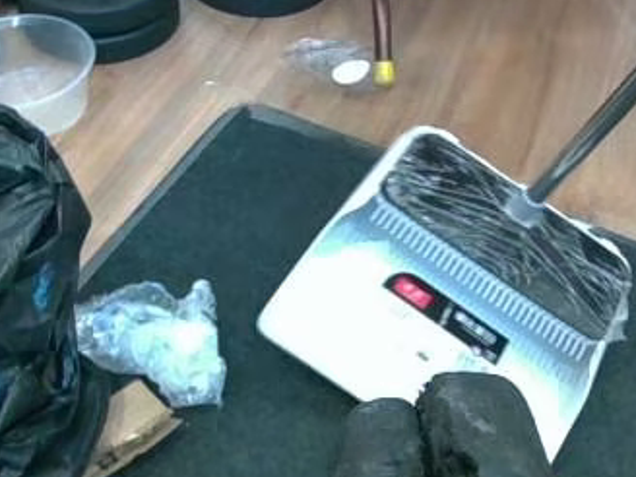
Say whether the spot at pixel (177, 280) is located less than 440 millimeters from the camera that shot this. True or false?
False.
What distance is the spot at pixel (47, 322) from the camera at? Report lengths in mm. Answer in a sentence.
The z-distance from the camera to the spot at pixel (47, 322) is 573 millimeters.
In this image, is the spot at pixel (619, 410) over 1000 millimeters away from the camera? True or false?
False.
If you stretched a string from the spot at pixel (173, 349) straight to the spot at pixel (177, 280), how long would it be? Report lengths in mm. Answer in a sentence.
The 3D distance between the spot at pixel (173, 349) and the spot at pixel (177, 280) comes to 127 millimeters.
State how much farther from the camera the spot at pixel (289, 223) is than the spot at pixel (119, 417). Report lengths in mm. Answer in a sentence.
Behind the spot at pixel (119, 417), at a greater camera distance, sits the spot at pixel (289, 223), by 191 millimeters.
what depth is the spot at pixel (326, 328) at
Report lengths in mm. Answer in a sentence.
The distance from the camera to the spot at pixel (326, 328) is 661 millimeters.
So how far away from us is the spot at pixel (173, 349) in this picture? Report lengths in mm. Answer in a sentence.
The distance between the lens and the spot at pixel (173, 349) is 656 millimeters.
